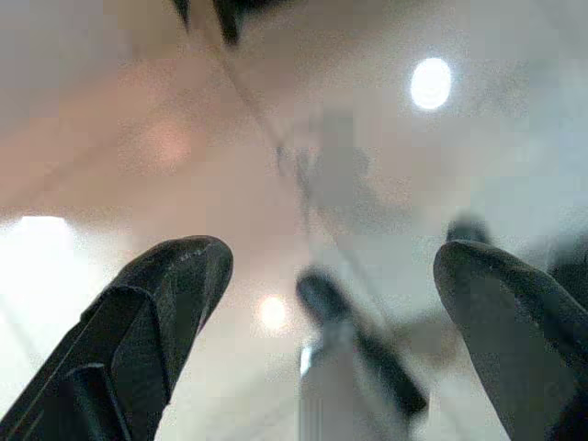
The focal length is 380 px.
Measured from the camera, the spot at (x=395, y=265) is 0.673m away.
As for the spot at (x=490, y=379) and the spot at (x=290, y=277), the farther away is the spot at (x=290, y=277).
Of the spot at (x=268, y=140) and the spot at (x=493, y=401), the one in front from the camera's view is the spot at (x=493, y=401).
The spot at (x=385, y=305) is at a depth of 0.671m.
In camera coordinates, the spot at (x=246, y=116) has a depth of 0.684m.
The real-world distance between the spot at (x=385, y=305) and the spot at (x=268, y=140) is approximately 0.365m.
The distance of the spot at (x=290, y=277) from the spot at (x=493, y=401) is about 0.604m.
